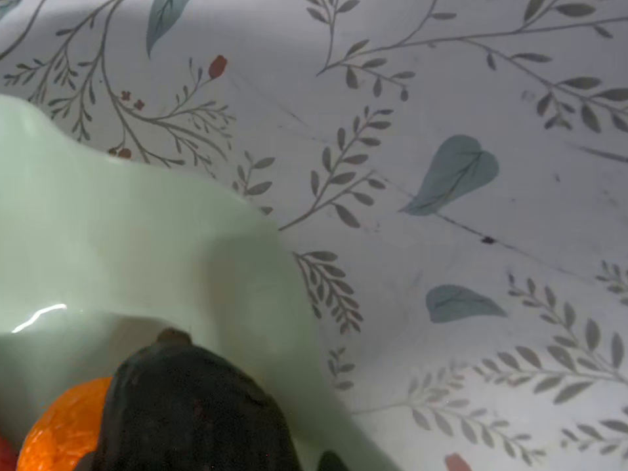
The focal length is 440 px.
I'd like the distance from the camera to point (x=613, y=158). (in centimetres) Roughly 16.0 cm.
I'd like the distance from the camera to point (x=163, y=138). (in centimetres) Roughly 15.8 cm.
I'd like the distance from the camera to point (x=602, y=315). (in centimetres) Roughly 15.7 cm.
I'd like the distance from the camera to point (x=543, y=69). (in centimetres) Roughly 16.1 cm.
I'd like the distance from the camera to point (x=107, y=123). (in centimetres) Roughly 15.8 cm.
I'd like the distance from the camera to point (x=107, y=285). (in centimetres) Roughly 13.9 cm.
